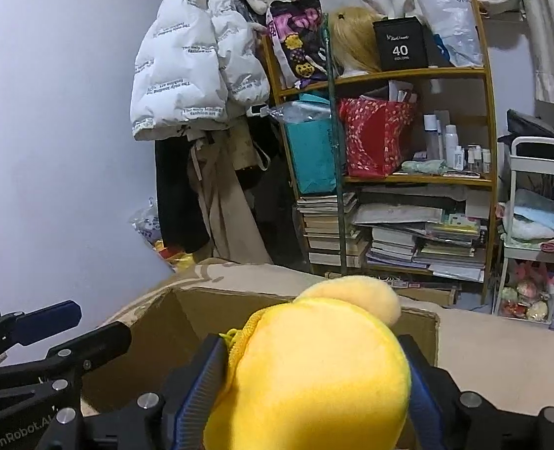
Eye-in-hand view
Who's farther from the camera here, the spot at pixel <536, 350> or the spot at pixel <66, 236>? The spot at pixel <66, 236>
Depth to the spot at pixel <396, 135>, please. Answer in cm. ~84.5 centimeters
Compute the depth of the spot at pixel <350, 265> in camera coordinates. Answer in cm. ~105.2 centimeters
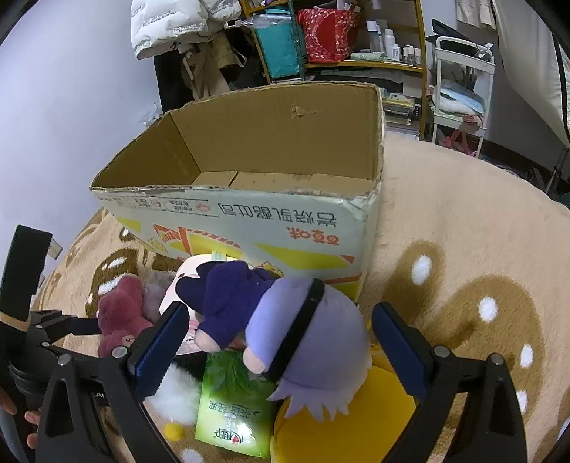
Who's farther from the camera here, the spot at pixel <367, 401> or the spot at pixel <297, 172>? The spot at pixel <297, 172>
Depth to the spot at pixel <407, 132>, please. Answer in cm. ~79.5 centimeters
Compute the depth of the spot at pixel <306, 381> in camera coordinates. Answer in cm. ~8.0 centimeters
